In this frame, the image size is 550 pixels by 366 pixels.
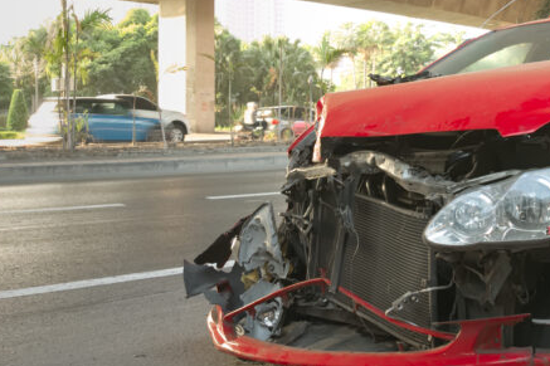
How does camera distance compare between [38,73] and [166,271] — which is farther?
[38,73]

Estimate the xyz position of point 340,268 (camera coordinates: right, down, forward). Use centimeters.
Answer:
(27, 34, 351)

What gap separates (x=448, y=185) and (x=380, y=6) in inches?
1238

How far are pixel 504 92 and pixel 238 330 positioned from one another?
1434 mm

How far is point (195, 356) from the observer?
4130 millimetres

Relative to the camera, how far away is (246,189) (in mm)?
12154

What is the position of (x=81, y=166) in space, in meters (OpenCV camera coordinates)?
(-3.66, -0.33, 16.38)

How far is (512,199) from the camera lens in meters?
2.91

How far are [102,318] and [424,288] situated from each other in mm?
2374

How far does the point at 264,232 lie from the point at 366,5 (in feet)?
101

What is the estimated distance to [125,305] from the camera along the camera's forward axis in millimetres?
5166

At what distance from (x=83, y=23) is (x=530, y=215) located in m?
17.7

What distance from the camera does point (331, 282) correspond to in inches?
139

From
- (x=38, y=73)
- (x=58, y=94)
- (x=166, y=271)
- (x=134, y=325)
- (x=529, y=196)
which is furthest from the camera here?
(x=38, y=73)

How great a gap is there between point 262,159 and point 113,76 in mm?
40515

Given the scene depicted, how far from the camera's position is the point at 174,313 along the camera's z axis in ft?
16.2

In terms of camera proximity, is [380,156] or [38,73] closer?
[380,156]

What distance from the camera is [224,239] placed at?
418 centimetres

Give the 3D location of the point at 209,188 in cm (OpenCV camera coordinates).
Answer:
(-95, 6, 1262)

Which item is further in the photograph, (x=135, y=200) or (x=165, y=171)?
(x=165, y=171)

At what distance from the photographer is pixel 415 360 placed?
2941 mm

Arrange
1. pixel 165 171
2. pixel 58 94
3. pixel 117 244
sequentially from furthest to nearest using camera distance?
pixel 58 94, pixel 165 171, pixel 117 244

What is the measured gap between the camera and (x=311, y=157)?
12.8 ft
